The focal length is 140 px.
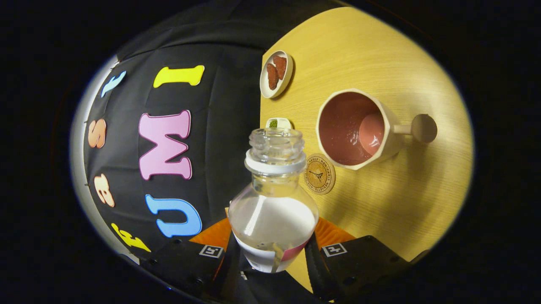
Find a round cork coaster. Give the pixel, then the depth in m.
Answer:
(319, 174), 0.279 m

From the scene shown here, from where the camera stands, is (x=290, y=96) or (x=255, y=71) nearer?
(x=290, y=96)

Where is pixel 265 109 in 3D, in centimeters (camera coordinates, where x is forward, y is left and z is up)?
(50.3, 3.4, 21.5)

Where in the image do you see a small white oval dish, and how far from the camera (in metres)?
(275, 73), 0.361 metres

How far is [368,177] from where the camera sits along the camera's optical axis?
180 millimetres

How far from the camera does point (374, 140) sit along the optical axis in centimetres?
14.7

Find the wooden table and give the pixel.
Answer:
(402, 211)

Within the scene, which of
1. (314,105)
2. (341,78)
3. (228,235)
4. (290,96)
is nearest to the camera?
(228,235)

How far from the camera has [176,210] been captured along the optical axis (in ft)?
1.686

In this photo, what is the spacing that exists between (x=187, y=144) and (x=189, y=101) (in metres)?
0.239

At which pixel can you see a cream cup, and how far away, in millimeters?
(359, 129), 163 millimeters

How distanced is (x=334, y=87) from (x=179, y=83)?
708 millimetres

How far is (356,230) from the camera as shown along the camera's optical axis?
18.7 cm

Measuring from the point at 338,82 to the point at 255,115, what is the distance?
0.502m

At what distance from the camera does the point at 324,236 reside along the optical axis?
0.271 feet

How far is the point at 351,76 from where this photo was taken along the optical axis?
0.176m

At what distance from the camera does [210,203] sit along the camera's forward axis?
0.586 meters

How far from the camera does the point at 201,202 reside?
568mm

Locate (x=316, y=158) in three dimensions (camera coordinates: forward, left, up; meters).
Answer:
(0.289, -0.091, -0.002)

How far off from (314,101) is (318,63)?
109 mm

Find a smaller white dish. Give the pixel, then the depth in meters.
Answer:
(281,122), 0.381 meters

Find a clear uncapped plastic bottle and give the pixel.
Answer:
(273, 202)

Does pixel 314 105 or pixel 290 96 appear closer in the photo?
pixel 314 105
